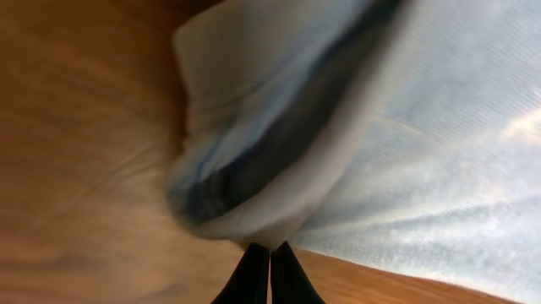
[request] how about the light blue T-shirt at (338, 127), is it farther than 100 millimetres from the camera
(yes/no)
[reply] no
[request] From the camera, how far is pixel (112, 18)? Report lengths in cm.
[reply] 6.2 centimetres
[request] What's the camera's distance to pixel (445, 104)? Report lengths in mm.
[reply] 81 millimetres
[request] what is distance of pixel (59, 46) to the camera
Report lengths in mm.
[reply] 64 millimetres
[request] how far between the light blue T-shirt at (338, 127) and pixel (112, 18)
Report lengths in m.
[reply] 0.063 metres
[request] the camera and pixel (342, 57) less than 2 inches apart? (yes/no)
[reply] no
